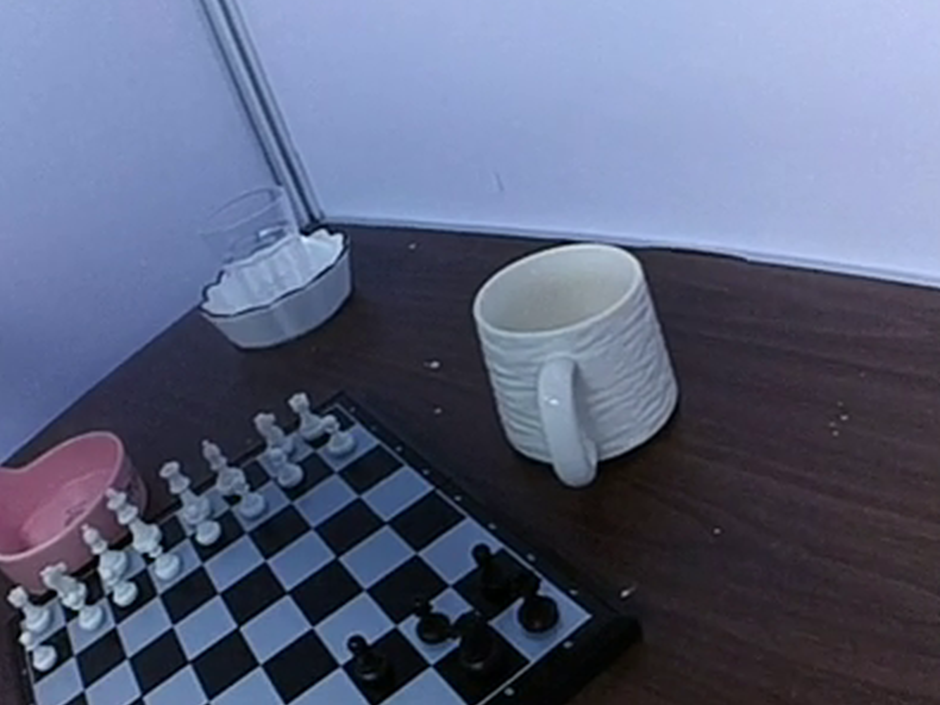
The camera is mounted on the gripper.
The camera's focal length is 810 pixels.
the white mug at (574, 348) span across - 92 mm
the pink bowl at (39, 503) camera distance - 531 mm
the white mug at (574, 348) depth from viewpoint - 388 mm
